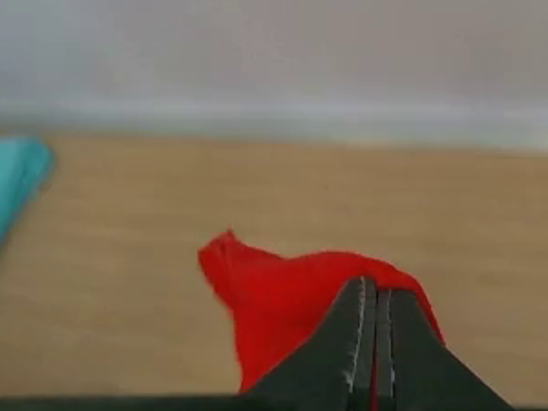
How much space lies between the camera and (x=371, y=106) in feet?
2.08

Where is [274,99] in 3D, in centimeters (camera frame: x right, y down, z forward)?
(0.2, -9.7, 66.9)

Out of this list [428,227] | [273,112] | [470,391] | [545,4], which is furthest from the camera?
[273,112]

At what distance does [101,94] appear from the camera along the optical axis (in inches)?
29.75

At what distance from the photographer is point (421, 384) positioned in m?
0.09

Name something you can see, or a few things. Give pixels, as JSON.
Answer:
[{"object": "red tuft", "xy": [280, 300]}]

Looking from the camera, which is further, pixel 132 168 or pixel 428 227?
pixel 132 168

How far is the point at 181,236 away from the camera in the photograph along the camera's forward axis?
0.66m

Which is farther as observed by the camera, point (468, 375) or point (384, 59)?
point (384, 59)

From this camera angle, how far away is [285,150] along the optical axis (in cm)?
67.5

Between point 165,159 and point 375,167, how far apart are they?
0.22 meters

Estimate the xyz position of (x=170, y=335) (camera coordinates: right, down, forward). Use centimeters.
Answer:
(-8.2, 10.5, 59.8)

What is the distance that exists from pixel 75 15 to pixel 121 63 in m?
0.06

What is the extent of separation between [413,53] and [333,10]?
72 millimetres

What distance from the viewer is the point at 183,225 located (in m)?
0.66

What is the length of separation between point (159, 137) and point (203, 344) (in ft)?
0.81

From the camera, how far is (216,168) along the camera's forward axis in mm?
691

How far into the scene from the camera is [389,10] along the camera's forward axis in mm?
533
